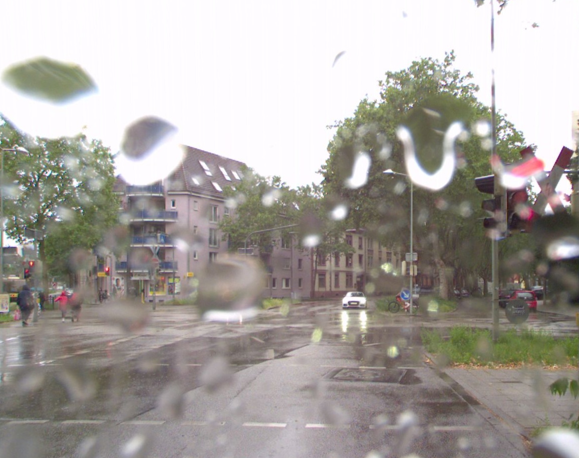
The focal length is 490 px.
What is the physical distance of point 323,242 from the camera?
207ft

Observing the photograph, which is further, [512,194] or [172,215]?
[172,215]

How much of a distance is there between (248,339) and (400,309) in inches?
377

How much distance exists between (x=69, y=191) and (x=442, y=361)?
3406cm

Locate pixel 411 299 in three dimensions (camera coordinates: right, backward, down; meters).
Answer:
(7.56, -28.86, 4.29)

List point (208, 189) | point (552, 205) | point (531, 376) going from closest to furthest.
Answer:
point (552, 205), point (531, 376), point (208, 189)

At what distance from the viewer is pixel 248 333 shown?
29986 mm

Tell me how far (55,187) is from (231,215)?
56.4ft

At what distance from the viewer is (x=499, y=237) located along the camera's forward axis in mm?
7048

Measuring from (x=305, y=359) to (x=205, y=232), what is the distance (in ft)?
159

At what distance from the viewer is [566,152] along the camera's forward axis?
6.86 metres

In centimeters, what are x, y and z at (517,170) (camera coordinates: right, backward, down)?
(332, -689, -83)

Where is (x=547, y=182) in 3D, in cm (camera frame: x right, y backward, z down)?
(376, -684, -66)

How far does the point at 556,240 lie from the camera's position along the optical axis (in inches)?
265

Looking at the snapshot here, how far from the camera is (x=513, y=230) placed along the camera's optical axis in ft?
22.3

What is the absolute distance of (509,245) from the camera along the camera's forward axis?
7.00m

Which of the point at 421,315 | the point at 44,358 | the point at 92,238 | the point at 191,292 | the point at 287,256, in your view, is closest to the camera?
the point at 44,358

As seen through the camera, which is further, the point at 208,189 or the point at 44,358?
the point at 208,189

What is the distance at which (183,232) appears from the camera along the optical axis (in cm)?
5515

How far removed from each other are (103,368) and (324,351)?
4.54m

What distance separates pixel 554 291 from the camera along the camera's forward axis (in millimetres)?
42373

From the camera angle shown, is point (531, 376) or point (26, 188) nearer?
point (531, 376)

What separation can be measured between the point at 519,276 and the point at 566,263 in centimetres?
3493
